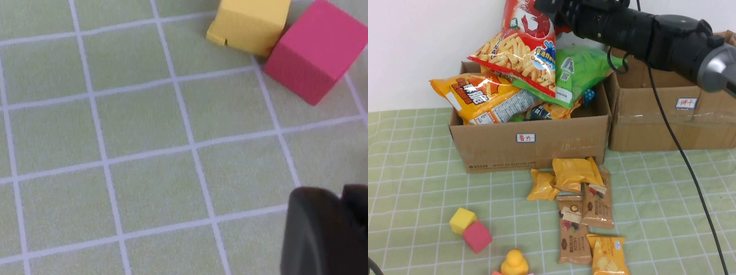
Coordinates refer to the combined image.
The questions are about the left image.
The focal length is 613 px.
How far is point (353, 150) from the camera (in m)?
0.336
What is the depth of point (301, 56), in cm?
32.3
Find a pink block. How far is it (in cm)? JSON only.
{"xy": [317, 48], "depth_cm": 32.4}
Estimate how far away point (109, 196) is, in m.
0.325
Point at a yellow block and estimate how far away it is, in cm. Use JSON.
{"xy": [252, 9], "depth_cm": 33.5}
